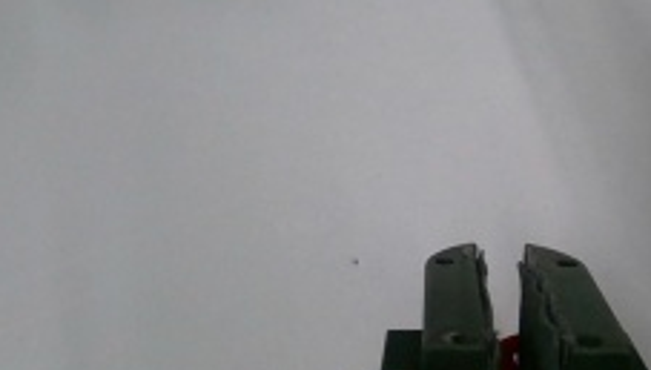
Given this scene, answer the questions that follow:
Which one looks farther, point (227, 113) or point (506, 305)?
point (227, 113)

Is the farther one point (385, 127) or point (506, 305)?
point (385, 127)

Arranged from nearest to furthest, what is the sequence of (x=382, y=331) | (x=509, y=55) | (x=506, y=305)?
(x=506, y=305), (x=382, y=331), (x=509, y=55)

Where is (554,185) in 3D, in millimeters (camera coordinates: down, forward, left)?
(0, 132, -50)

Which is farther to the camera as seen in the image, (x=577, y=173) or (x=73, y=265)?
(x=73, y=265)

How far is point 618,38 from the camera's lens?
0.14 metres

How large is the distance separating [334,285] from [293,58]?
0.203ft

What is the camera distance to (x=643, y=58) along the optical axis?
0.14m

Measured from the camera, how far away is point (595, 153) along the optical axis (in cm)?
13.2

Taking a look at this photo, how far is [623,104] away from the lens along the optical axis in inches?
5.32

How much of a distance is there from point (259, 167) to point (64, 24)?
3.10 inches

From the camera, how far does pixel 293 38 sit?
16.9 centimetres

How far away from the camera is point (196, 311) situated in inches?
5.68

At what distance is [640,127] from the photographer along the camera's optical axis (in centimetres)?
13.1

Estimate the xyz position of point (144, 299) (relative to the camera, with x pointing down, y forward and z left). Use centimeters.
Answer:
(2.7, 14.9, 4.0)

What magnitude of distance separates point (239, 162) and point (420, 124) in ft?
0.15

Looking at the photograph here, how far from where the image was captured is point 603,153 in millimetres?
131

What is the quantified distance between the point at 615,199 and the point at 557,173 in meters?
0.01

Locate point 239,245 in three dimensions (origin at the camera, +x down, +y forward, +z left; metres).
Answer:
(0.014, 0.148, 0.019)

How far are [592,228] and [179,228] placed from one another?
0.311ft

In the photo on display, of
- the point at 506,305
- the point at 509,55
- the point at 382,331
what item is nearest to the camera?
the point at 506,305

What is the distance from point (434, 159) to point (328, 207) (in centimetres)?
2.7

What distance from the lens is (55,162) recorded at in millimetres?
174
